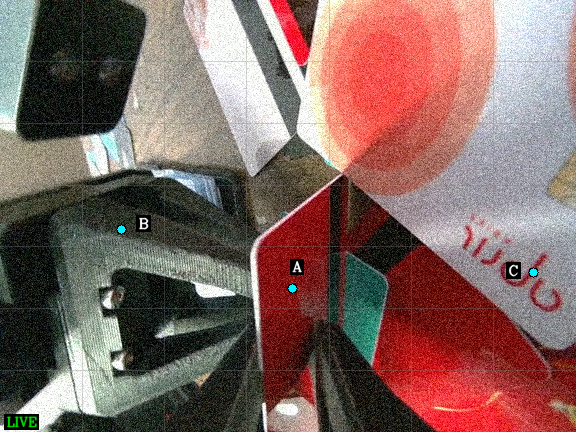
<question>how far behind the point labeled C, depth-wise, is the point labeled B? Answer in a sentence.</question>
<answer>Along the depth axis, the point labeled B lies beyond the point labeled C by 0.034 m.</answer>
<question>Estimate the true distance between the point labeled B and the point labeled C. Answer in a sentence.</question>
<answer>The point labeled B and the point labeled C sit about 0.094 m from each other.</answer>
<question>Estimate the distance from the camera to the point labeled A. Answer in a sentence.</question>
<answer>The photo places the point labeled A at a depth of 0.085 m.</answer>
